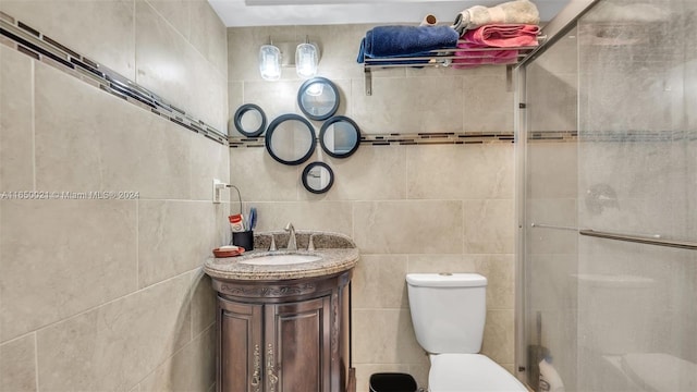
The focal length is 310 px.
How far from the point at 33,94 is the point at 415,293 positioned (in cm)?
158

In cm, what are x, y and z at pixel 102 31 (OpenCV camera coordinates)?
(-68, -45, 85)

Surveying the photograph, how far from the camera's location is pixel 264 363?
47.1 inches

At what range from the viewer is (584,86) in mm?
1266

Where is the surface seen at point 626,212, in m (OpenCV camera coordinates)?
(0.96, 0.06, 1.07)

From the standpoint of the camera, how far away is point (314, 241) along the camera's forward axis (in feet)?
5.66

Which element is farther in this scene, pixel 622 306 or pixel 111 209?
pixel 622 306

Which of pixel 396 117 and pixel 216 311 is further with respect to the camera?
pixel 396 117

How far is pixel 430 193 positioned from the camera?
1.73 m

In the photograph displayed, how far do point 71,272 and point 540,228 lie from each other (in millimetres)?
1861

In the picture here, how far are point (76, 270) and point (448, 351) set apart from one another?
156 centimetres

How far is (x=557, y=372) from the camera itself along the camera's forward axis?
1.45 meters

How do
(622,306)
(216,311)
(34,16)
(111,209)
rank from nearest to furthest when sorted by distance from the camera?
(34,16), (111,209), (622,306), (216,311)

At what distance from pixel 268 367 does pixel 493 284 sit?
4.10ft

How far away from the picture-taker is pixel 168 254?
1.14 m

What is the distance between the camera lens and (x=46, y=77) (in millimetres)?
694

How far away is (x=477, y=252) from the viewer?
1.73 meters

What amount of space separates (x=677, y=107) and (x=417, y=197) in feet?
3.42

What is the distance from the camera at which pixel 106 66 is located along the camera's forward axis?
34.0 inches

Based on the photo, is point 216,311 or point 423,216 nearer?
point 216,311

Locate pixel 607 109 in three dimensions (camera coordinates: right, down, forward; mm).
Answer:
(961, -322, 1152)

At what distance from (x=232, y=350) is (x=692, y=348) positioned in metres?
1.49

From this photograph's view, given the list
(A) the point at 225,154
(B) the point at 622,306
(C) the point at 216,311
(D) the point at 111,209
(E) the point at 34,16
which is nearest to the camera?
(E) the point at 34,16
